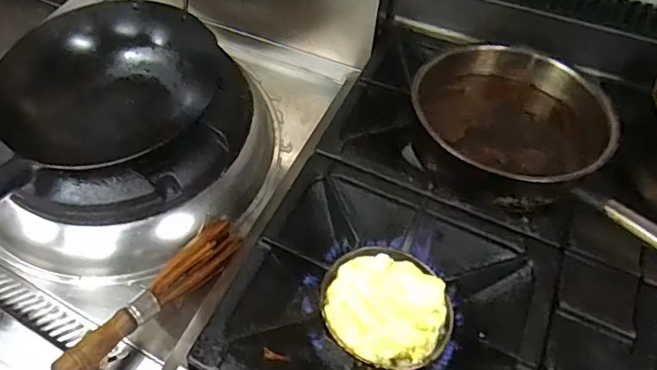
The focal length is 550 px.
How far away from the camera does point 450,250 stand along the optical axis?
0.683 m

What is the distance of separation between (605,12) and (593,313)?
469 millimetres

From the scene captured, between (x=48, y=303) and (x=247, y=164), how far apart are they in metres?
0.330

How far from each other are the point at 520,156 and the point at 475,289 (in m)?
0.160

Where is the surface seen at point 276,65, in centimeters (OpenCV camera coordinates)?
(-9.6, -21.7, 98.9)

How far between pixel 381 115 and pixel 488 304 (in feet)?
1.006

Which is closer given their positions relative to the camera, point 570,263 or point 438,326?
point 438,326

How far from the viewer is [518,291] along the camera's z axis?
2.125 ft

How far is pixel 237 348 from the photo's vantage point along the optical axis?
55.8 cm

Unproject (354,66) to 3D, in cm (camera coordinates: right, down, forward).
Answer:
(4.0, -20.2, 94.6)

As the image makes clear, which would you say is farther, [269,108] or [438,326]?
[269,108]

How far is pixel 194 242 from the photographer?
0.709 metres

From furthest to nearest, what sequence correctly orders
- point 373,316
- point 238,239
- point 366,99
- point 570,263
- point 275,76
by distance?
point 275,76 > point 366,99 > point 238,239 > point 570,263 > point 373,316

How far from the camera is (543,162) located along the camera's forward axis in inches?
26.91

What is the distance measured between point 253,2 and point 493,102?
42.6 centimetres

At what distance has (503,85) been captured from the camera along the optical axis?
2.511ft

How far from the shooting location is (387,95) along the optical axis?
2.729ft

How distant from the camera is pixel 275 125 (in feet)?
2.931

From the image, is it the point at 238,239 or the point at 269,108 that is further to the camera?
the point at 269,108

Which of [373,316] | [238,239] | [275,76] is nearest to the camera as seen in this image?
[373,316]

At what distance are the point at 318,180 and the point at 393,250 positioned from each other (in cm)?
14.0

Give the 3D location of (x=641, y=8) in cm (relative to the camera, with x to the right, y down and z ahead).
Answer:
(43.2, -25.3, 85.2)

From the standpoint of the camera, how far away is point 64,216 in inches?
26.10
